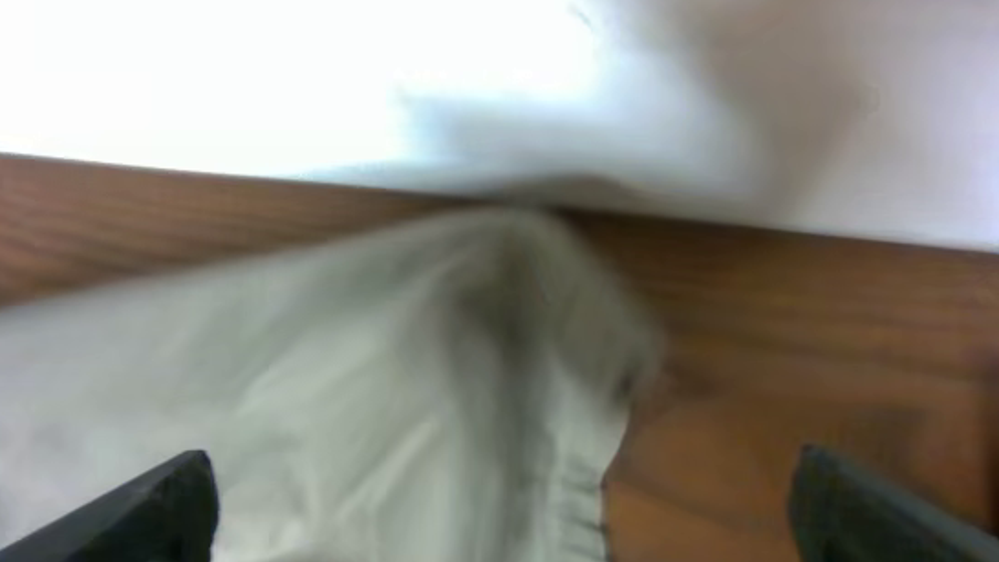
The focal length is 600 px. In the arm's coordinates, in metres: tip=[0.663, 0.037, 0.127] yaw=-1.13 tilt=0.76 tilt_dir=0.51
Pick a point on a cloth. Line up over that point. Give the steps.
Cloth: pixel (396, 372)
Going straight down, the gripper lands at: (520, 492)
Error right in the image ~ -0.048 m
Error up in the image ~ 0.044 m
Image right, in the arm's axes = (cos(yaw), sin(yaw)) = (cos(-1.13), sin(-1.13)) = (0.427, -0.904)
Image up, in the arm's axes = (-sin(yaw), cos(yaw)) = (0.904, 0.427)
Move = error right * image right + error up * image up = -0.048 * (0.427, -0.904) + 0.044 * (0.904, 0.427) = (0.019, 0.062) m
Target = tip + move = (0.663, 0.037) + (0.019, 0.062) = (0.682, 0.099) m
Distance to move = sqrt(0.019**2 + 0.062**2) = 0.065 m
Lined up already (within 0.02 m)? 0.065 >= 0.02, so no
